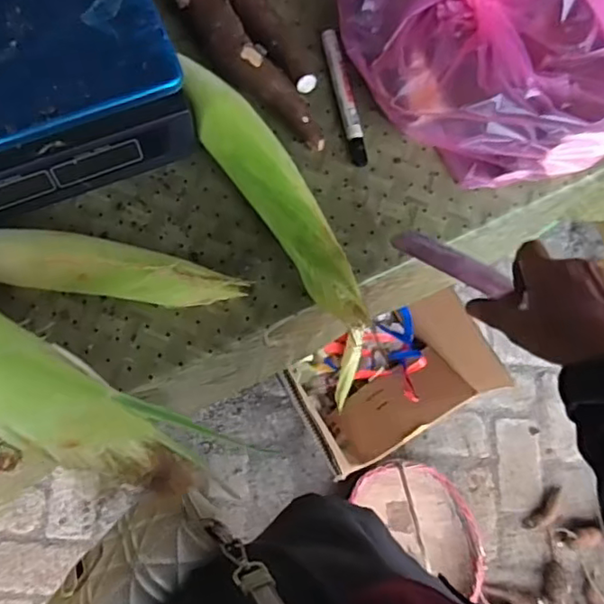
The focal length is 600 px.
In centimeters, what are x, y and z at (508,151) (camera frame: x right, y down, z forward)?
(19.1, -13.9, 57.2)

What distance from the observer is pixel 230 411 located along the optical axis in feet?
4.229

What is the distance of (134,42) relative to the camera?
1.600 feet

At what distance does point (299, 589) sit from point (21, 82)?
1.422 feet

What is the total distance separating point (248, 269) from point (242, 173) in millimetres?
89

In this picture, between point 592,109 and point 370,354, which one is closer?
point 592,109

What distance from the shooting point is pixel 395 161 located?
0.605m

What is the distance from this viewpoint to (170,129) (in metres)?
0.522

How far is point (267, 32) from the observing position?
584mm

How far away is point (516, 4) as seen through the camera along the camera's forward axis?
56.5 centimetres

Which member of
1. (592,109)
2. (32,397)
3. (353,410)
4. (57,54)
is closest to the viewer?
(32,397)

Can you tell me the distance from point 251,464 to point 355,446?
24.8cm

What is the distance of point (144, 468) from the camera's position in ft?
0.900

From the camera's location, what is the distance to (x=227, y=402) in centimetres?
129.7

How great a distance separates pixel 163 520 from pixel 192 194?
29.7 centimetres

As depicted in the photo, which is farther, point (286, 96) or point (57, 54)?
point (286, 96)

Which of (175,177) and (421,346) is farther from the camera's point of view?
(421,346)

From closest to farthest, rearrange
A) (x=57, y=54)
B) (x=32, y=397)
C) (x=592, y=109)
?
(x=32, y=397) < (x=57, y=54) < (x=592, y=109)

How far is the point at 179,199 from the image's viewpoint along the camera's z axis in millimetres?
568

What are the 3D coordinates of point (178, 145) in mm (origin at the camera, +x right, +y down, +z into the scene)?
(-112, -141, 536)

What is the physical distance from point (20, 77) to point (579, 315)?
0.450 metres

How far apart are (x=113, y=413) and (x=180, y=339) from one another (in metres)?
0.275

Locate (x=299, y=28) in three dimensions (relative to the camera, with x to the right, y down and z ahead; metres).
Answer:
(-0.003, -0.285, 0.629)
